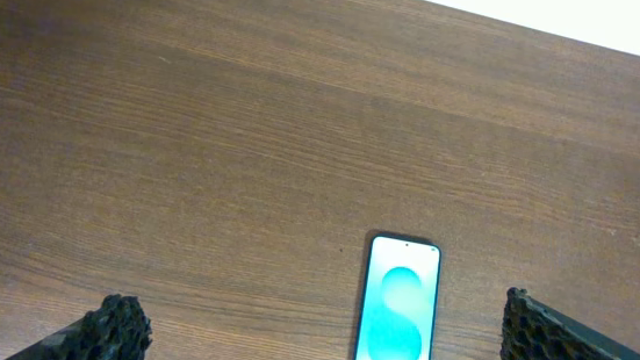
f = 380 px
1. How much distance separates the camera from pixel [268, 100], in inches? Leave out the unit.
16.7
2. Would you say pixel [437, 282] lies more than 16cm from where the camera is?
yes
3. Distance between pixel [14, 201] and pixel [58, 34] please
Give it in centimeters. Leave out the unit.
18.8
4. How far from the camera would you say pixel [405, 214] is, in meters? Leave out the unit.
0.410
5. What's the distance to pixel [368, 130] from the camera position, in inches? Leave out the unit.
16.9
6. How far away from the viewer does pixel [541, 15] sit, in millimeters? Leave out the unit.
467
